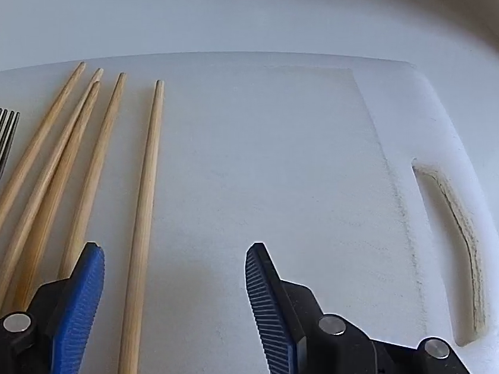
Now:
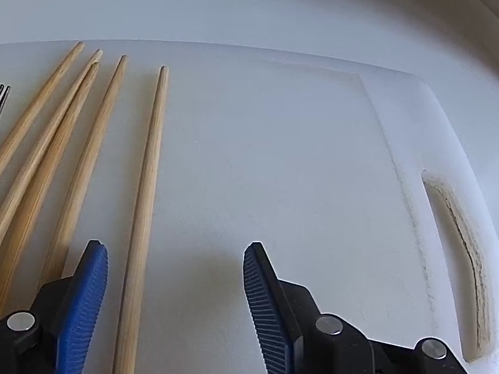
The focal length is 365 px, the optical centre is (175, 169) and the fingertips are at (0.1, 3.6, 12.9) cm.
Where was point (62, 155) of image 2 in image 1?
[70, 171]
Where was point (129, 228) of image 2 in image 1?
[130, 235]
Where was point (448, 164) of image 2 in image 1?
[442, 152]
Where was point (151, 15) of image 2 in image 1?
[148, 28]
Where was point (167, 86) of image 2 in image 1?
[163, 99]
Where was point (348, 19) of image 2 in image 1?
[342, 11]
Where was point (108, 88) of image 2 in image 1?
[109, 105]
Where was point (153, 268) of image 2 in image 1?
[153, 270]
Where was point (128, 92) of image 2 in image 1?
[127, 107]
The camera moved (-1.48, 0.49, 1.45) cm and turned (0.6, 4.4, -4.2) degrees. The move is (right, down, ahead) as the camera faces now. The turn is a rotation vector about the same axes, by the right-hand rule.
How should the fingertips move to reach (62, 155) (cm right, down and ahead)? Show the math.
In image 1: (70, 171)
Lens distortion: small
Corrected for the turn = (70, 171) rotated by (-0.6, -4.4, 4.2) degrees = (39, 166)
Disparity in x = 39 - 62 = -23 px
Pixels from centre = 39 - 175 = -136 px
Depth = (focal length * move right - pixels from centre * move ahead) / disparity = (365 * (-1.48) - (-136) * 1.45) / (-23) = (-540.2 - (-197.2)) / (-23) = -343 / (-23) = 14.9 cm
Right of the camera ≈ -4.8 cm
Down from the camera ≈ -0.6 cm
Offset = (right, down, depth) - fingertips = (-4.8, -0.6, 14.9) - (0.1, 3.6, 12.9) = (-4.9, -4.2, 2.0) cm
Between the fingers? no
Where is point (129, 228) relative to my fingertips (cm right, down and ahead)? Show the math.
In image 1: (130, 235)
Lens distortion: small
Corrected for the turn = (130, 235) rotated by (-0.6, -4.4, 4.2) degrees = (96, 235)
Disparity in x = 96 - 129 = -33 px
Pixels from centre = 96 - 175 = -79 px
Depth = (focal length * move right - pixels from centre * move ahead) / disparity = (365 * (-1.48) - (-79) * 1.45) / (-33) = (-540.2 - (-114.55)) / (-33) = -425.65 / (-33) = 12.9 cm
Right of the camera = (x - centre x) * depth / focal length = (129 - 175) * 12.9 / 365 = -1.6 cm
Down from the camera = (y - centre y) * depth / focal length = (228 - 169) * 12.9 / 365 = 2.1 cm
Offset = (right, down, depth) - fingertips = (-1.6, 2.1, 12.9) - (0.1, 3.6, 12.9) = (-1.7, -1.5, 0.0) cm
Between the fingers? maybe
